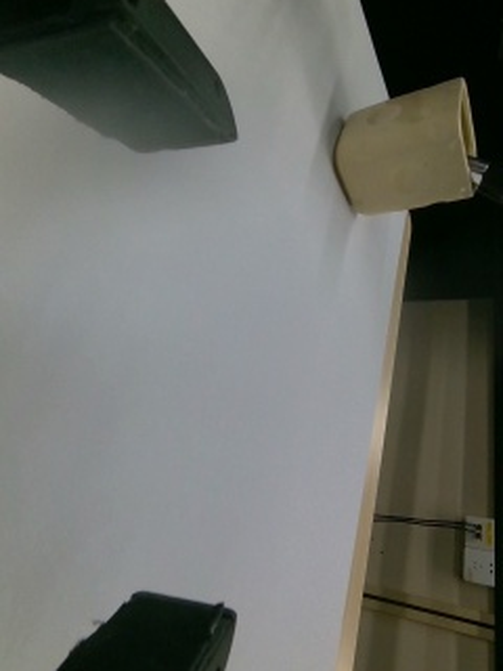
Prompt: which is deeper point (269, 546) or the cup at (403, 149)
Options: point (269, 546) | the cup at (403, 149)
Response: the cup at (403, 149)

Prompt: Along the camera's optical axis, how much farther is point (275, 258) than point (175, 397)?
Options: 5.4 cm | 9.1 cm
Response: 9.1 cm

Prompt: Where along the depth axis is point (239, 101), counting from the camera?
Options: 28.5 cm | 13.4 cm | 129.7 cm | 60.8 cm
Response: 28.5 cm

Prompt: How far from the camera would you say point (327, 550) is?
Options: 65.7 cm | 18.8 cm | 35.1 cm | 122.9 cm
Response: 35.1 cm

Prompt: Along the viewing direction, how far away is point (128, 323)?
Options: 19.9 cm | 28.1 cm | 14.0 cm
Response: 19.9 cm

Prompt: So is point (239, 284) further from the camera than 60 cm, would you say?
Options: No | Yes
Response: No

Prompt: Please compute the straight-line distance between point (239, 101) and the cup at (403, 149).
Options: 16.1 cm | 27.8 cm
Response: 16.1 cm

